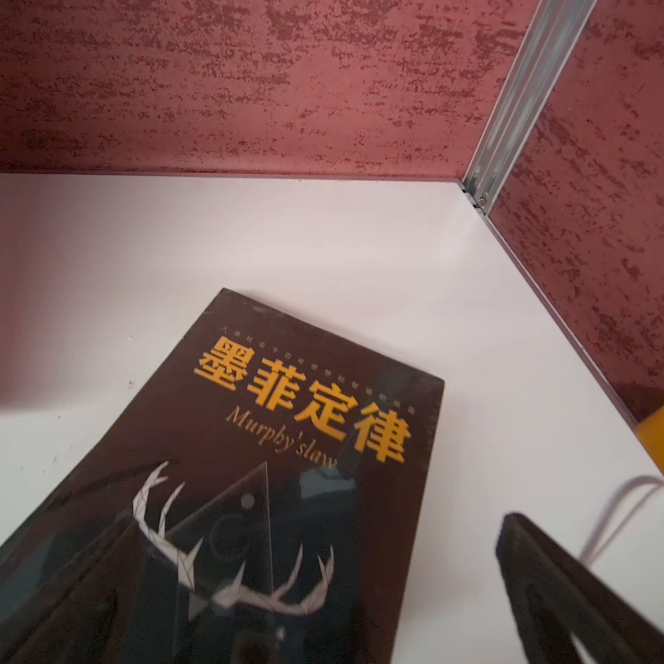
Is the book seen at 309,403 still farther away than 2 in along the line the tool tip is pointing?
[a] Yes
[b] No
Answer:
a
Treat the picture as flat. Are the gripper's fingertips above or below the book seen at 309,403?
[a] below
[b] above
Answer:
a
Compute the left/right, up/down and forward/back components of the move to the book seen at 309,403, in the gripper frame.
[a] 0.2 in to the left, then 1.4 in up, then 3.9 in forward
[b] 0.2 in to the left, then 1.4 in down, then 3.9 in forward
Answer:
b
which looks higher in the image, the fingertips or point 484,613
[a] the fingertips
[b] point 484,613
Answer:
a
